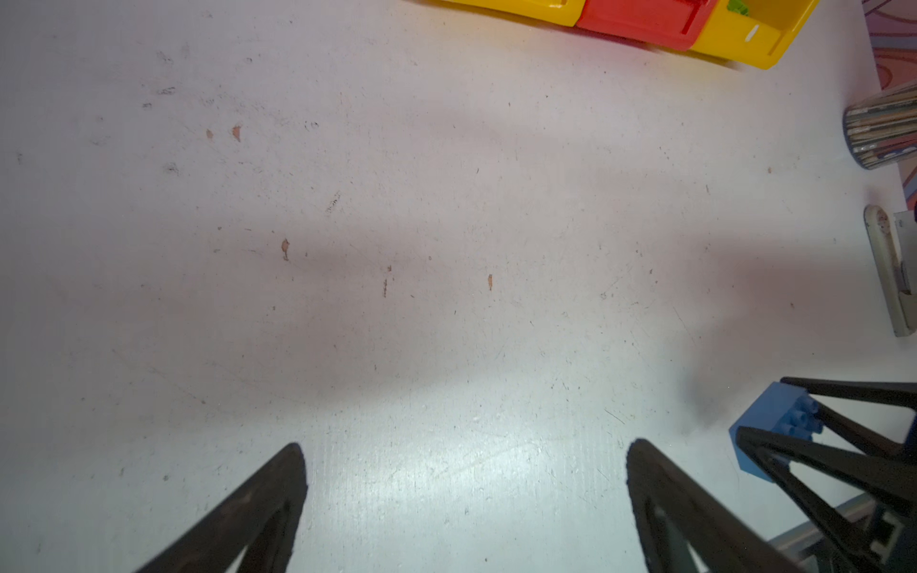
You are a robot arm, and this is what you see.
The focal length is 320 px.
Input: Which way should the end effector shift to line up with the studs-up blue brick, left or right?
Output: right
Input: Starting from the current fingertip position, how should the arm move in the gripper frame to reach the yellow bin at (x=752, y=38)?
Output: 26.3 centimeters to the right; 14.1 centimeters up; 28.6 centimeters forward
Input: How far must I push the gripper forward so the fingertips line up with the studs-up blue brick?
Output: 10.1 centimeters
